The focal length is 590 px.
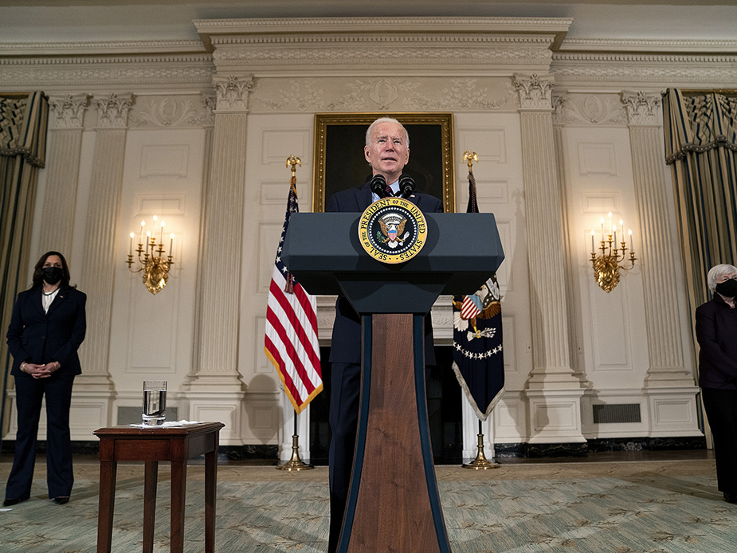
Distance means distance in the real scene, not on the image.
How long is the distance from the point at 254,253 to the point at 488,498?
383 cm

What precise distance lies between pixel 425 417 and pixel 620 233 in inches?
232

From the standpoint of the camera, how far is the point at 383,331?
5.06 ft

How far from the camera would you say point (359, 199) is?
79.2 inches

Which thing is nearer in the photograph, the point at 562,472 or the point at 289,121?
the point at 562,472

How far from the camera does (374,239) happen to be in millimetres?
1495

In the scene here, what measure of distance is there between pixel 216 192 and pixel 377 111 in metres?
2.02

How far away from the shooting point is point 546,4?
6599 millimetres

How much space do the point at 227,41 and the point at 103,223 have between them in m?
2.51

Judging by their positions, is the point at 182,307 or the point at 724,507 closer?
the point at 724,507

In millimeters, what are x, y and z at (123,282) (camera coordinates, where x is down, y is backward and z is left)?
(66, -6731, 2742)

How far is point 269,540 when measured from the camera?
102 inches

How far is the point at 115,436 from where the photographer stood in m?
2.07

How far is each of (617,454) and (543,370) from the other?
108 cm

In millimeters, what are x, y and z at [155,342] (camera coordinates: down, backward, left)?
(721, -6591, 2331)

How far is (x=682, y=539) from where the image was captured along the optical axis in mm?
2516

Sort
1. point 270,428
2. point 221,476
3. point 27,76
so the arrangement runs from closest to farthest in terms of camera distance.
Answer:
point 221,476
point 270,428
point 27,76

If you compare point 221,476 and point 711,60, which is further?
point 711,60

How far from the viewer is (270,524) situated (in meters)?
2.93

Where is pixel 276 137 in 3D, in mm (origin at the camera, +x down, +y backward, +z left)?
(-1577, -6774, 1045)

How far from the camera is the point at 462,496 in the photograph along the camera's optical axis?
146 inches

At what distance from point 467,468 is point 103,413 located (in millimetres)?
3844

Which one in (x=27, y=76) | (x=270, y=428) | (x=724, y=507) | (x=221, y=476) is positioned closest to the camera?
(x=724, y=507)
